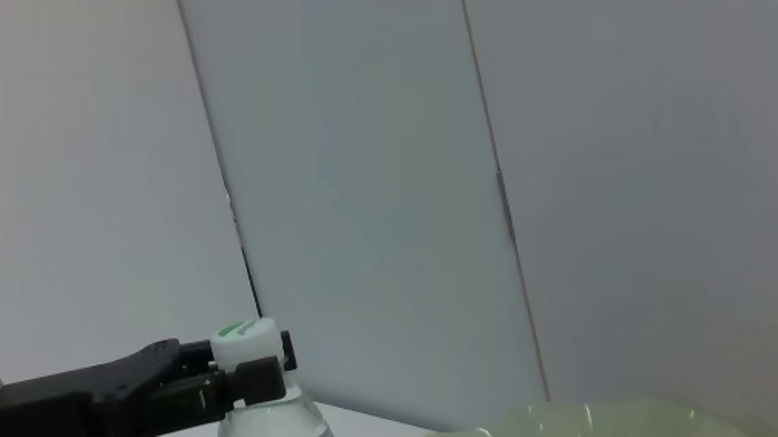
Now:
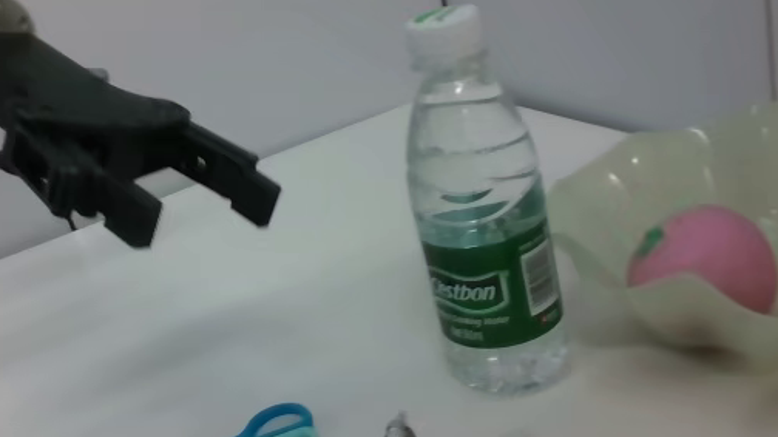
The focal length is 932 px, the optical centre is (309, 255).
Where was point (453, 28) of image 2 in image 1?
[253, 340]
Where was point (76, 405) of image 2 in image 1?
out of view
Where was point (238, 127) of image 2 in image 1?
hidden
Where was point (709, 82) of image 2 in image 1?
[492, 385]
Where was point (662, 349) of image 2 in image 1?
out of view
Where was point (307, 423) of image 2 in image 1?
out of view
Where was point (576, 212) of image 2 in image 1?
out of view
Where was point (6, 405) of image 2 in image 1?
out of view
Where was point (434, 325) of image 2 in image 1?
out of view
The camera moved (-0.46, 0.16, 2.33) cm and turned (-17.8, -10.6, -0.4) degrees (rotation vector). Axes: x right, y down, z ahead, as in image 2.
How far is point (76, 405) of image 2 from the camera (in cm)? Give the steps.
Same point in image 1: out of view, so can't triangulate
Depth ≈ 54.7 cm
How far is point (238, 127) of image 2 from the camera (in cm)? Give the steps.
Same point in image 1: hidden, so can't triangulate
Depth ≈ 86.8 cm
